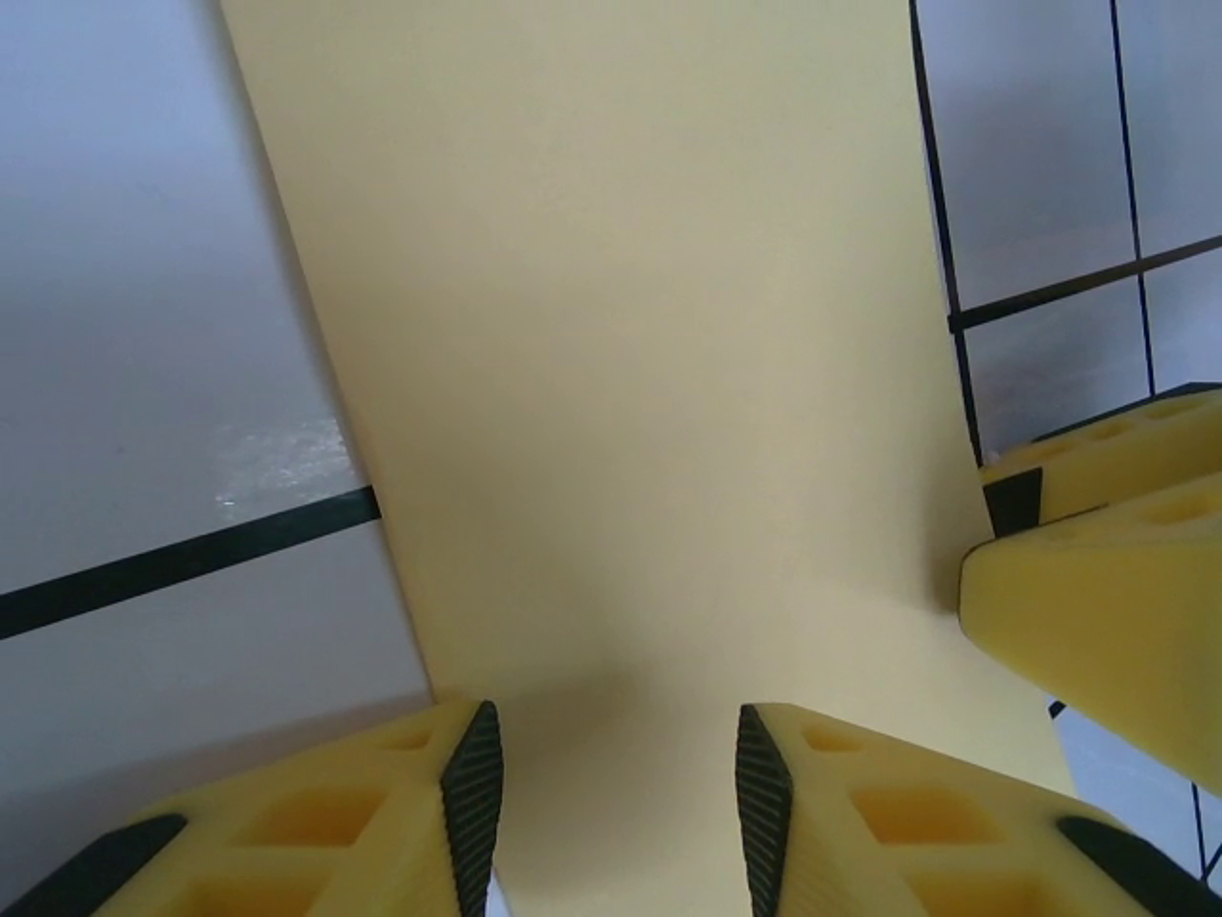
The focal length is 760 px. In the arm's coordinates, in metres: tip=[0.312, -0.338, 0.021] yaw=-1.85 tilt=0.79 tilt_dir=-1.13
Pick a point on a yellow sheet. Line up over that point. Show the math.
Yellow sheet: at (613, 239)
Spot straight below the gripper: (563, 713)
Offset right in the image ≈ 0.007 m
Offset up in the image ≈ 0.066 m
Image right, in the arm's axes = (cos(yaw), sin(yaw)) = (cos(-1.85), sin(-1.85)) = (-0.276, -0.961)
Image up, in the arm's axes = (-sin(yaw), cos(yaw)) = (0.961, -0.276)
Move = offset right × image right + offset up × image up = 0.007 × (-0.276, -0.961) + 0.066 × (0.961, -0.276) = (0.061, -0.025) m
New position = tip + move = (0.312, -0.338) + (0.061, -0.025) = (0.373, -0.363) m
Length of the move = √(0.061² + (-0.025)²) = 0.066 m
Lined up to begin with (within 0.02 m)? 0.066 ≥ 0.02, so no
